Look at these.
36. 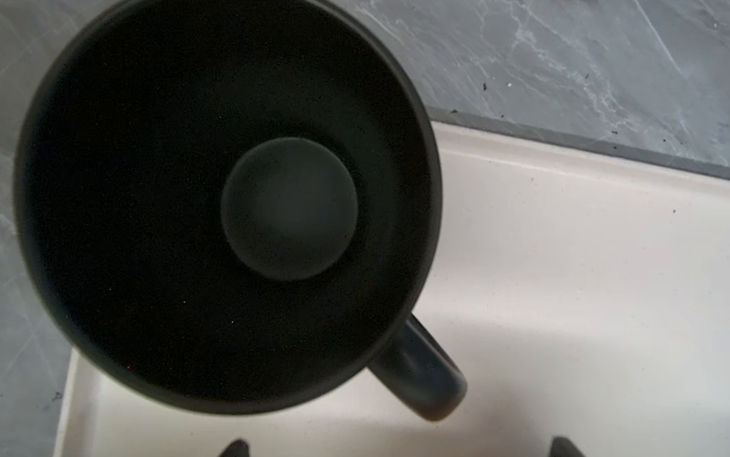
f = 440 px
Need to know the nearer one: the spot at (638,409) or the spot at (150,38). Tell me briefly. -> The spot at (150,38) sits closer.
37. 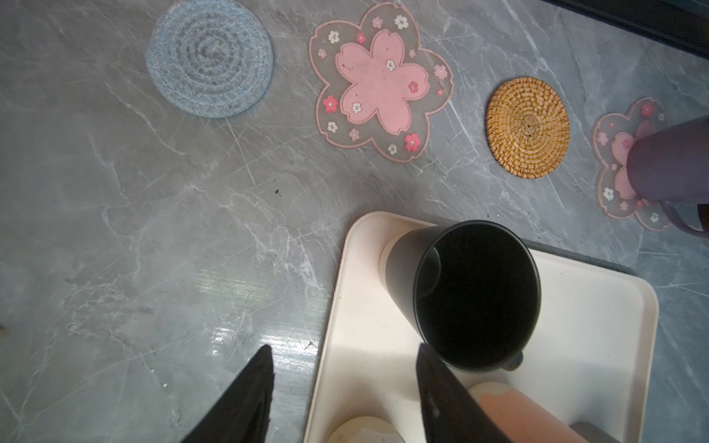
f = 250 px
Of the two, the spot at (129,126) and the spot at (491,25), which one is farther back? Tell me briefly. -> The spot at (491,25) is deeper.
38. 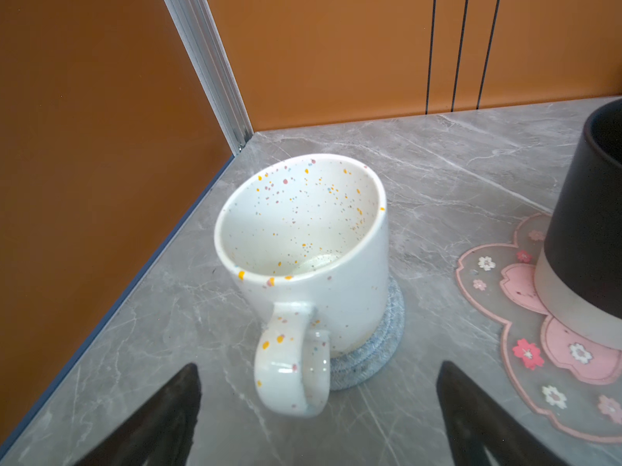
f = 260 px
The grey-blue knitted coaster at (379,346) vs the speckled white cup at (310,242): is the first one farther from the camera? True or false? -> false
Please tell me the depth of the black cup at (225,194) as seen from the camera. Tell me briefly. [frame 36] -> The depth is 0.183 m.
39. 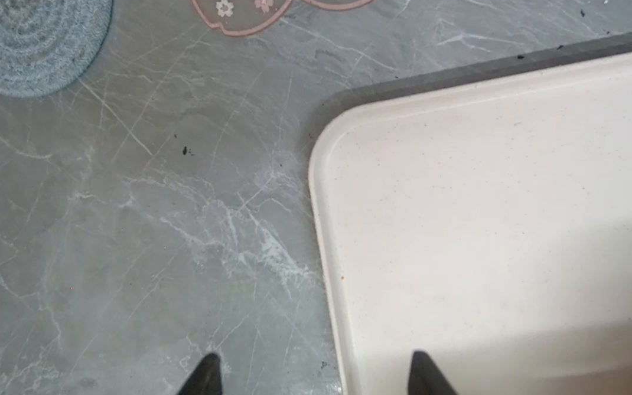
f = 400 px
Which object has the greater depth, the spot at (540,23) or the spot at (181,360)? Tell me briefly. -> The spot at (181,360) is the farther one.
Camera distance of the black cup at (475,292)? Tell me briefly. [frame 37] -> It's roughly 0.211 m from the lens.
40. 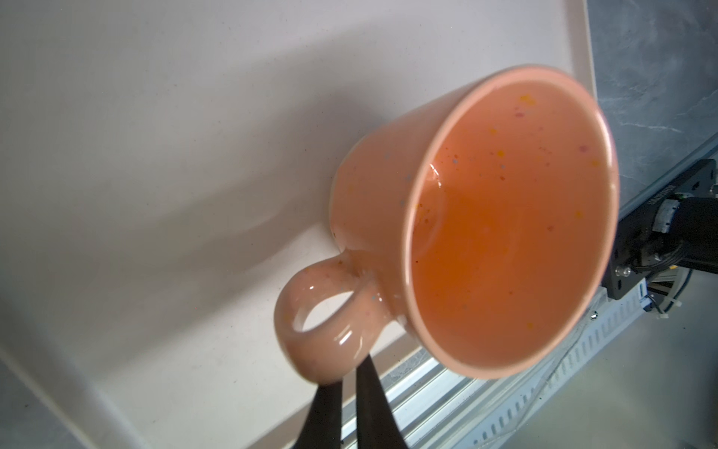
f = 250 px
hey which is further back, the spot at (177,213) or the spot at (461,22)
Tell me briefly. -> It's the spot at (461,22).
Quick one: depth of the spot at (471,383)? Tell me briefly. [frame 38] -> 0.078 m or so.
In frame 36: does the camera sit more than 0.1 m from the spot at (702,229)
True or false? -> true
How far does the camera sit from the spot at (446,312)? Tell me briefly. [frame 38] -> I'd say 0.182 m.
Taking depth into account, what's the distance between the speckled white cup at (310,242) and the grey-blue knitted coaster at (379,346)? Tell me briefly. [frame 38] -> Estimated: 0.087 m.
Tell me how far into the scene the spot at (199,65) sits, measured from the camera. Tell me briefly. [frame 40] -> It's 0.121 m away.
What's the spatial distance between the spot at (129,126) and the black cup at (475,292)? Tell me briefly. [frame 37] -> My estimate is 0.331 m.
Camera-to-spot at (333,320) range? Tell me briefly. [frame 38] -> I'd estimate 0.126 m.
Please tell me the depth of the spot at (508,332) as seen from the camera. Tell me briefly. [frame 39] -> It's roughly 0.221 m from the lens.
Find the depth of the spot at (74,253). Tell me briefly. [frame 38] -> Estimated at 0.271 m.
